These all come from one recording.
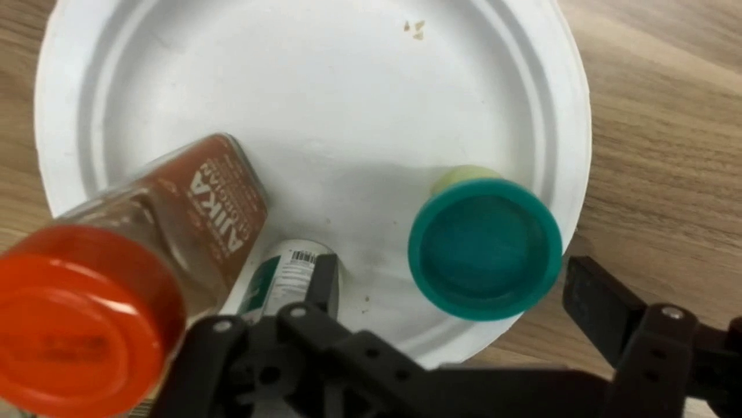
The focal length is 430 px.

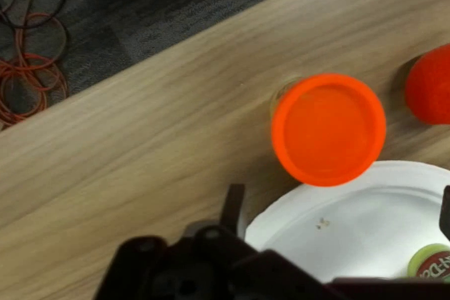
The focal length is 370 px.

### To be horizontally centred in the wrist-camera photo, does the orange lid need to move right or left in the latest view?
Left.

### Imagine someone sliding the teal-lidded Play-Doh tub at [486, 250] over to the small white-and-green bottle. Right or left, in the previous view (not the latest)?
Left.

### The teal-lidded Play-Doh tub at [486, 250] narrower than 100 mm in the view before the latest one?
Yes.

